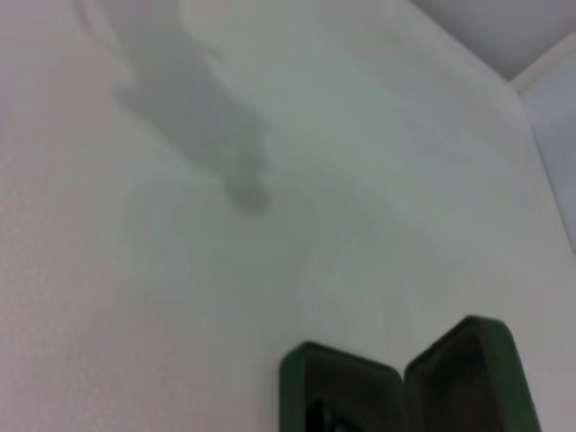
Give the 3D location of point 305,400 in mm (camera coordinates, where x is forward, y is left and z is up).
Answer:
(227, -5, -76)

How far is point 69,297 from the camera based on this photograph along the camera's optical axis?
199 millimetres

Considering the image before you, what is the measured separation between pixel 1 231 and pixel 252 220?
0.116 metres

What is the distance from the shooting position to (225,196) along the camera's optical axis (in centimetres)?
27.4

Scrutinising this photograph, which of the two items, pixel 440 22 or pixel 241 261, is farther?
pixel 440 22

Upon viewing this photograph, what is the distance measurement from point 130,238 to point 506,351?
0.519ft

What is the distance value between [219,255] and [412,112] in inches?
10.52

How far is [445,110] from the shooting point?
504 mm

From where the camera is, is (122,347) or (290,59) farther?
(290,59)

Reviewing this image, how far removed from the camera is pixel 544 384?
376 mm

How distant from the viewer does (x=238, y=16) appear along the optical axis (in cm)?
36.1

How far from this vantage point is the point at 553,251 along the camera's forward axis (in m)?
0.498

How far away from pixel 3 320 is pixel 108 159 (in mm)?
84

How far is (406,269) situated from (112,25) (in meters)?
0.217

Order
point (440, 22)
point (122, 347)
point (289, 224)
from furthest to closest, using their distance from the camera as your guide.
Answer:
point (440, 22) > point (289, 224) > point (122, 347)

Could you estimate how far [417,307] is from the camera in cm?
32.9

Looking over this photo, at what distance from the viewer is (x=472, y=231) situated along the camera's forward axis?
42.1 centimetres

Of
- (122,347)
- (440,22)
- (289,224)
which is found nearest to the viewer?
(122,347)

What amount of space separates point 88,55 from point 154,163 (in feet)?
0.202

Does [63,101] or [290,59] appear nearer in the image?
[63,101]

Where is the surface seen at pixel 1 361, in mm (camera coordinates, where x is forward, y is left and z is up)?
(175, 93, -46)

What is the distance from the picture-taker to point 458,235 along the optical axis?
405mm

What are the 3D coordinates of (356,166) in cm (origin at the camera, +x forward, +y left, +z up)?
(36.5, -4.2, 3.5)
